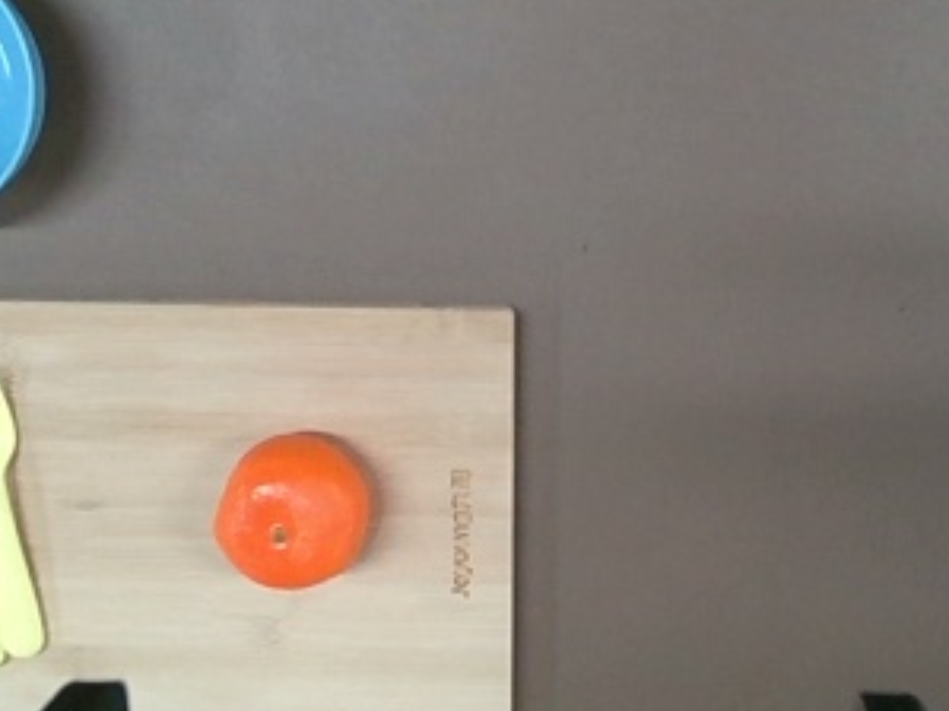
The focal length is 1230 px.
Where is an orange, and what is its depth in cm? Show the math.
Location: (296, 512)
Edge pixels: (267, 586), (327, 436)
Apparent size = √((327 − 267)² + (586 − 436)²) = 162 px
Physical size ≈ 7.7 cm
Distance from the camera = focal length × physical size / apparent size = 1230 × 7.7 / 162 = 58.5 cm
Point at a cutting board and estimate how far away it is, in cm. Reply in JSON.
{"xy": [141, 401], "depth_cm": 63.3}
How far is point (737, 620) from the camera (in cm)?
66.2
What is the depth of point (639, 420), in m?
0.647
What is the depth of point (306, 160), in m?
0.628
